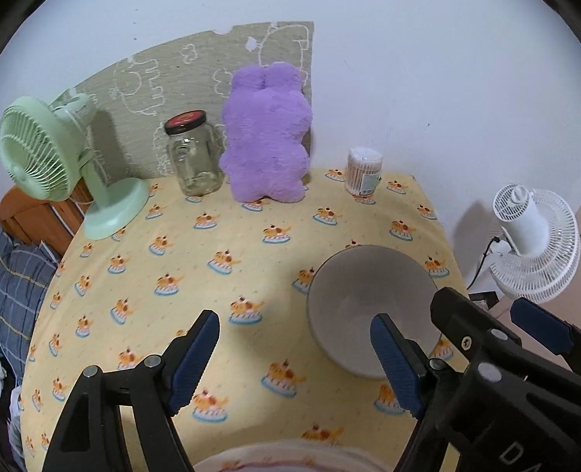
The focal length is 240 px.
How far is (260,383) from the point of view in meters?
0.200

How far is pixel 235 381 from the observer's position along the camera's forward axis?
20.1 centimetres

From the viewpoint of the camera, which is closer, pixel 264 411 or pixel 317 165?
pixel 264 411

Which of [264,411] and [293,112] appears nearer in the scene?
[264,411]

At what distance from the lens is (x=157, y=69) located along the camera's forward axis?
29.1 centimetres

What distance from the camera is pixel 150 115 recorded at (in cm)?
35.7

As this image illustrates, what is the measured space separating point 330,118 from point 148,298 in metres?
0.401

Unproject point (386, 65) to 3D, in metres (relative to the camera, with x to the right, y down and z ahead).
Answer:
(0.155, -0.285, 0.292)

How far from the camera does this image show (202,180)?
0.372m

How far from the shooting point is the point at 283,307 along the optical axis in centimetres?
25.7

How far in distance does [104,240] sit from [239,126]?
1.031ft

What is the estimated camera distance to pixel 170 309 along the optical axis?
255mm

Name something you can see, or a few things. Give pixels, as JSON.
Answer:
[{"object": "pale patterned plate", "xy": [291, 465]}]

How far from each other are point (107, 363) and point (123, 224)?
0.826 ft

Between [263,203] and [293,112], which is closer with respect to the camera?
[293,112]

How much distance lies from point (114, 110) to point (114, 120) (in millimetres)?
22

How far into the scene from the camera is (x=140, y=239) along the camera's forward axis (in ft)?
1.098

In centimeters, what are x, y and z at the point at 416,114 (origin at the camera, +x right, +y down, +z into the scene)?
(23.0, -22.9, 35.0)
